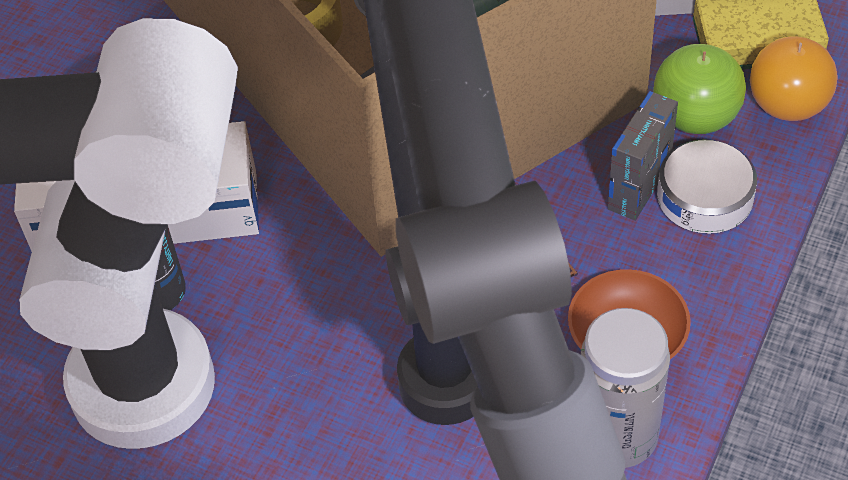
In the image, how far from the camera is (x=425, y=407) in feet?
4.039

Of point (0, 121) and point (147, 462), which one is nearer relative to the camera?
point (0, 121)

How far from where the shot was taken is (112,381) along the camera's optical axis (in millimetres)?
1214

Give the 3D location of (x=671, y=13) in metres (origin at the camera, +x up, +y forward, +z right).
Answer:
(0.222, 1.510, 0.243)

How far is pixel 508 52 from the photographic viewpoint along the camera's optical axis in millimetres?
1261

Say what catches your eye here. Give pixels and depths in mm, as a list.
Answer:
- can (706, 186): 1339 mm
- box (641, 155): 1297 mm

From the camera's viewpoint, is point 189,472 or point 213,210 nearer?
point 189,472

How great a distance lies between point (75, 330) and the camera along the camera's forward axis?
1128 millimetres

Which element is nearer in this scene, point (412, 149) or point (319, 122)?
point (412, 149)

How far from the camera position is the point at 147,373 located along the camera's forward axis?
1.214 m

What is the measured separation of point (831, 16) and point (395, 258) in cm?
60.9

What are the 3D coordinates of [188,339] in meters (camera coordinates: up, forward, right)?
(-0.082, 1.272, -0.195)

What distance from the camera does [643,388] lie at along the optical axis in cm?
112.2

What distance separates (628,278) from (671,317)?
0.050m

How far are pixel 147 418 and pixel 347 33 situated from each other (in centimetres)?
47.2

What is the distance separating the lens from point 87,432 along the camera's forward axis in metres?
1.259

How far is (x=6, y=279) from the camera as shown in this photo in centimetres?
136.1

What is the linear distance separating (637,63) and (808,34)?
17.9cm
